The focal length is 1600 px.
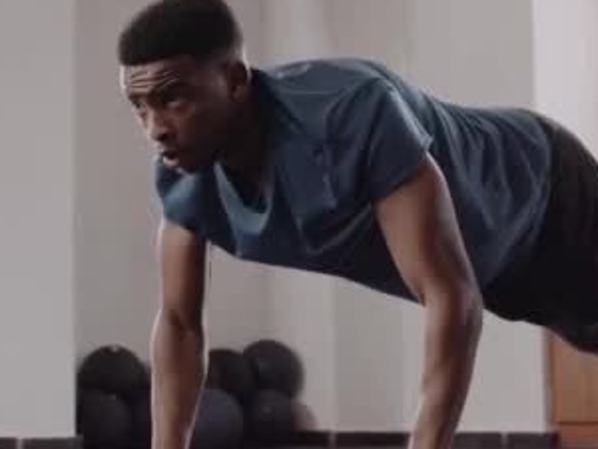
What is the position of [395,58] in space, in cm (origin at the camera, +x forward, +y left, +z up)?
(664, -40, 69)

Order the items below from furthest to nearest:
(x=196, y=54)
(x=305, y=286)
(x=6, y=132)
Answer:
(x=305, y=286), (x=6, y=132), (x=196, y=54)

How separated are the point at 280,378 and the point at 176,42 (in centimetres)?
466

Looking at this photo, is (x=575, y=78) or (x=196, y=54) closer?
(x=196, y=54)

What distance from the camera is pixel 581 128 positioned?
6043 mm

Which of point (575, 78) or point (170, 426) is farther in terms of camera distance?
point (575, 78)

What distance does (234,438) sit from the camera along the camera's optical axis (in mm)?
6169

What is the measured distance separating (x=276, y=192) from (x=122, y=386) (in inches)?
153

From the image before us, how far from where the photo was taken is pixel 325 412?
22.1ft

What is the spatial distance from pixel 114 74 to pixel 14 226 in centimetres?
100

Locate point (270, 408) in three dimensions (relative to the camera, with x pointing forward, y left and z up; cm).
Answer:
(649, 12, -75)

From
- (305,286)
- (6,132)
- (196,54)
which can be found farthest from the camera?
(305,286)

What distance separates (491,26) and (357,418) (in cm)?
173

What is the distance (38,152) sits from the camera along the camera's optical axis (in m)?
5.89

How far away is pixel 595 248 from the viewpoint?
274 cm

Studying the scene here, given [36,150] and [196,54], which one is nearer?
[196,54]

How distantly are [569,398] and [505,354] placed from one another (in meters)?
0.30

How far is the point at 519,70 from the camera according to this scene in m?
6.00

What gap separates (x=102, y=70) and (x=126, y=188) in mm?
493

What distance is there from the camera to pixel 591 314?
281 centimetres

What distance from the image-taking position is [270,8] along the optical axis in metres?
7.08

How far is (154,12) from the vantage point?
7.22 feet

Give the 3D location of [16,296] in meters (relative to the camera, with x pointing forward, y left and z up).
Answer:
(5.78, 1.02, -0.26)
